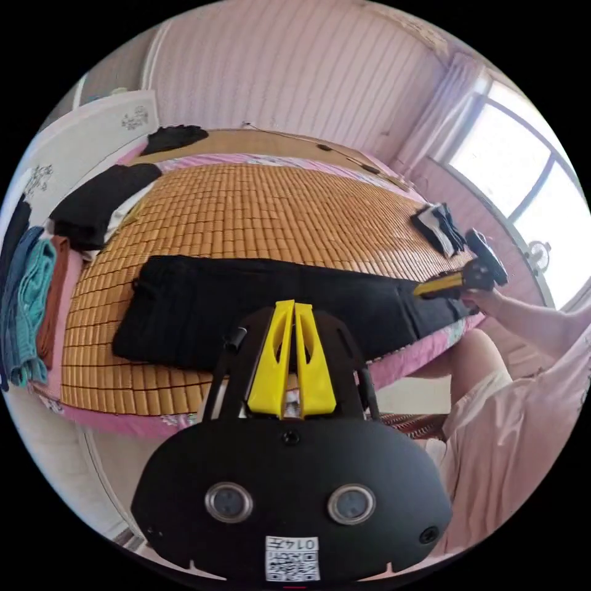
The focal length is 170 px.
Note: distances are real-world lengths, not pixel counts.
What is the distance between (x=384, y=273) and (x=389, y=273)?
0.90 inches

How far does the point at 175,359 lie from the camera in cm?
22.2

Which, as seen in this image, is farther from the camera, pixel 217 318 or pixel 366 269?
pixel 366 269

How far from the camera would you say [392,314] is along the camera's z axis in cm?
38.1

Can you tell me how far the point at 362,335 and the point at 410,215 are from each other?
2.534ft

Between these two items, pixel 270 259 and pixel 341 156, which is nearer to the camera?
pixel 270 259

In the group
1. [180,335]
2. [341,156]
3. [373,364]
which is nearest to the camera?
[180,335]

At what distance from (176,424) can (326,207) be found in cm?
71.3

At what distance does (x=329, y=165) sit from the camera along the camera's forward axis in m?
0.855

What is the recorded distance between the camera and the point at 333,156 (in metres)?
1.015

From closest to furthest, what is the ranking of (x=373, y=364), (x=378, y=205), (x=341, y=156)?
(x=373, y=364) < (x=378, y=205) < (x=341, y=156)

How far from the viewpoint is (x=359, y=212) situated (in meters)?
0.611

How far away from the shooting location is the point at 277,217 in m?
0.464

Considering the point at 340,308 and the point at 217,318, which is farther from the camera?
the point at 340,308

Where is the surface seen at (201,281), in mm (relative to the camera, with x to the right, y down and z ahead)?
(-176, -36, 290)

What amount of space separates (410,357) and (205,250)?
21.29 inches

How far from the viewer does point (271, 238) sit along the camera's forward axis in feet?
1.358

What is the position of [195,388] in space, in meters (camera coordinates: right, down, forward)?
(-0.159, 0.136, 0.223)

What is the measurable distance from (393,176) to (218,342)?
161.9 centimetres

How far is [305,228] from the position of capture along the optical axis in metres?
0.471

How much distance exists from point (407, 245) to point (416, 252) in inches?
1.91

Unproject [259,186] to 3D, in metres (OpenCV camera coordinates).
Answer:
(-0.137, -0.416, 0.541)

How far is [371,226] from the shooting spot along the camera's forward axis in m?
0.580
